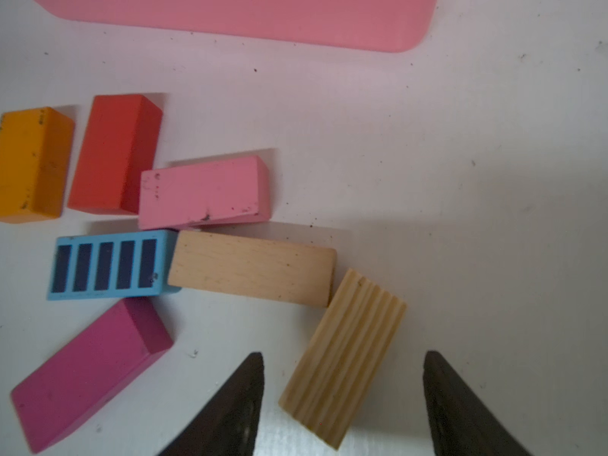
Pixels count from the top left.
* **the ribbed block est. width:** 3.0 cm.
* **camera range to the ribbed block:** 11.1 cm.
